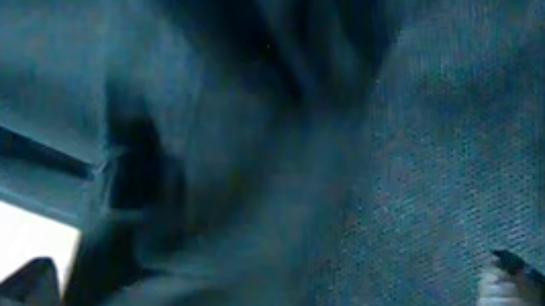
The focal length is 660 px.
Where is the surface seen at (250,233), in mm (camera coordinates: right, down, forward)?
(-5, 17, 146)

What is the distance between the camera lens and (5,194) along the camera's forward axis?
7.19 inches

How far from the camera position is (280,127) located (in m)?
0.135

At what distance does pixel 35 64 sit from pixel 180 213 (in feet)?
0.152

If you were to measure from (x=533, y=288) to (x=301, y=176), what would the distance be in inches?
2.44

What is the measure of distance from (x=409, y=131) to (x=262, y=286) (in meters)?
0.050

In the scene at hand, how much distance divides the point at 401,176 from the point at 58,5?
79 mm

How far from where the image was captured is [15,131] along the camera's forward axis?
0.522 ft

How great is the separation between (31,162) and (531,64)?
0.119 meters

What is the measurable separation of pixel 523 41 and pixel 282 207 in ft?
0.196

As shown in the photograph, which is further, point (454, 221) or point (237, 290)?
point (237, 290)

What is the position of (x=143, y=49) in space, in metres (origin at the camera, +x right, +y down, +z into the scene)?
(-0.027, -0.022, 0.137)

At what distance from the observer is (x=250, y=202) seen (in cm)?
14.4

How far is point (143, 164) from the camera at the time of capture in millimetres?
147

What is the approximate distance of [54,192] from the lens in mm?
170

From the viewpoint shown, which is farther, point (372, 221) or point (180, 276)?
point (180, 276)

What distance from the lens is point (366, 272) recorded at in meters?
0.133

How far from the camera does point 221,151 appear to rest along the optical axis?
5.53 inches

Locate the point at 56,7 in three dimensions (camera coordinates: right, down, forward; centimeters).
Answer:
(-4.6, -3.1, 13.8)

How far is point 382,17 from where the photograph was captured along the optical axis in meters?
0.116
